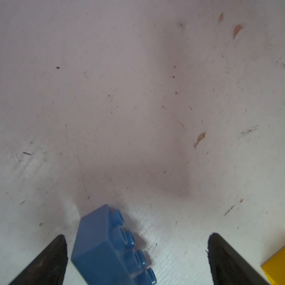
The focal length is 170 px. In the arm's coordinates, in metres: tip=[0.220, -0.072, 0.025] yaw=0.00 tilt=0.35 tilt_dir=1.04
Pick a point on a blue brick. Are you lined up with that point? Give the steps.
Blue brick: at (109, 252)
Going straight down, the gripper lands at: (133, 247)
Offset right in the picture ≈ -0.013 m
Offset up in the picture ≈ 0.006 m (as if seen from straight overhead; perspective puts the point's pixel below the landing spot)
Picture right, in the arm's axes = (cos(yaw), sin(yaw)) = (cos(0.00), sin(0.00)) = (1.000, 0.000)
Picture up, in the arm's axes = (-sin(yaw), cos(yaw)) = (0.000, 1.000)
Move = offset right × picture right + offset up × picture up = -0.013 × (1.000, 0.000) + 0.006 × (0.000, 1.000) = (-0.013, 0.006) m
Goal = tip + move = (0.220, -0.072) + (-0.013, 0.006) = (0.207, -0.066) m
Distance to move = √((-0.013)² + 0.006²) = 0.014 m
Lined up (within 0.02 m)? 0.014 < 0.02, so yes
